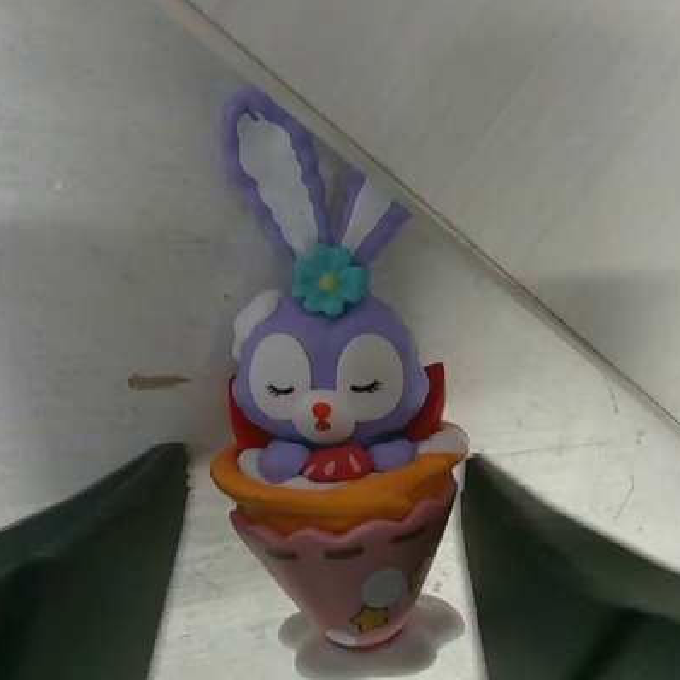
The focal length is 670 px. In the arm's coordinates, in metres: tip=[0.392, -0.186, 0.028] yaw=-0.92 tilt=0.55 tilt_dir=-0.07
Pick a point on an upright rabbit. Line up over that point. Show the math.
Upright rabbit: pixel (322, 397)
Going straight down, the gripper lands at: (320, 464)
Gap right in the image ≈ -0.005 m
Gap up in the image ≈ 0.026 m
Image right, in the arm's axes = (cos(yaw), sin(yaw)) = (cos(-0.92), sin(-0.92)) = (0.606, -0.796)
Image up, in the arm's axes = (-sin(yaw), cos(yaw)) = (0.796, 0.606)
Move = gap right × image right + gap up × image up = -0.005 × (0.606, -0.796) + 0.026 × (0.796, 0.606) = (0.018, 0.020) m
New position = tip + move = (0.392, -0.186) + (0.018, 0.020) = (0.410, -0.166) m
Length of the move = √(0.018² + 0.020²) = 0.027 m
Lined up already (within 0.02 m)? 0.027 ≥ 0.02, so no
